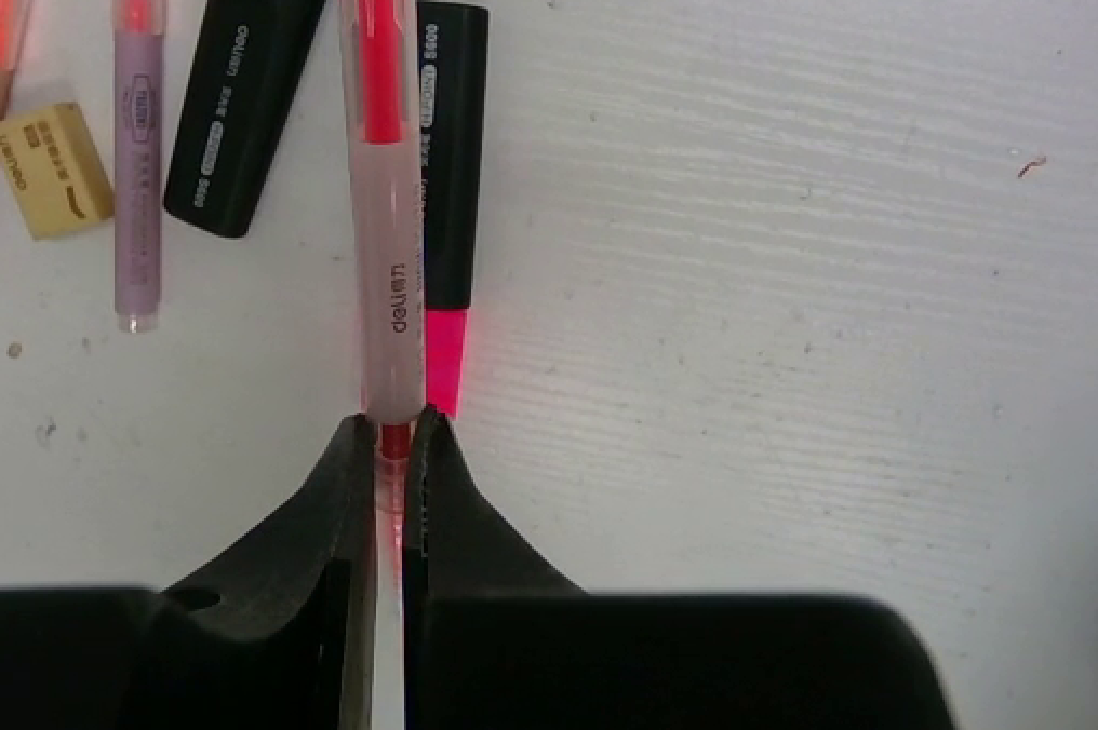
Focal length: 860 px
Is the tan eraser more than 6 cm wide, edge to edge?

no

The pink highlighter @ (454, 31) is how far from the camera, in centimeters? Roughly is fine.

20 cm

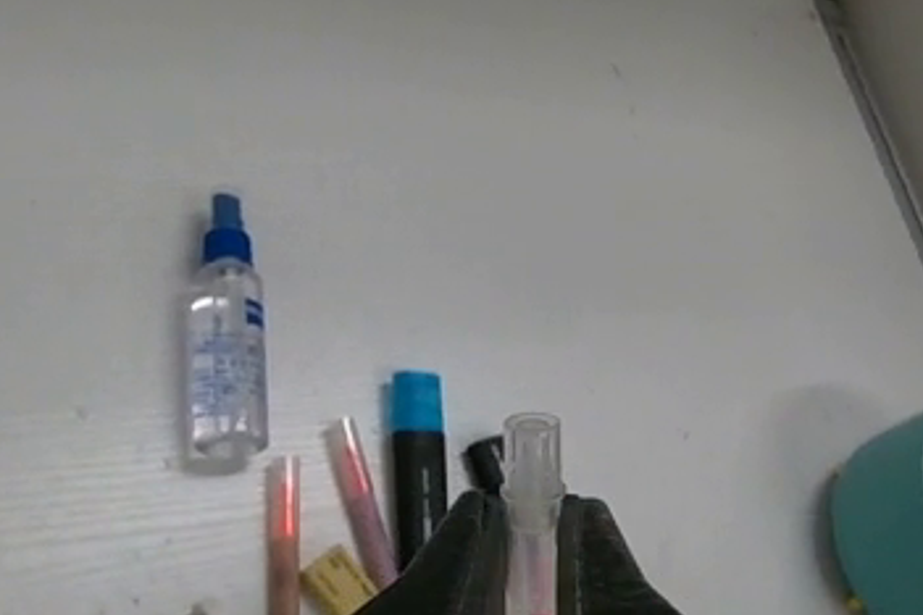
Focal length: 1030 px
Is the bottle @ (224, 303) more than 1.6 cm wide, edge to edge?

yes

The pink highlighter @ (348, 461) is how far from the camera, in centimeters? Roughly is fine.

49 cm

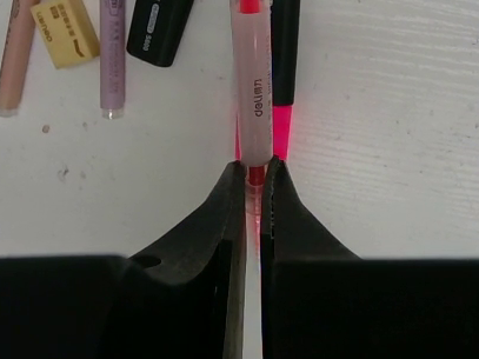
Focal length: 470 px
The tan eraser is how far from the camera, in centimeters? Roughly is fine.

22 cm

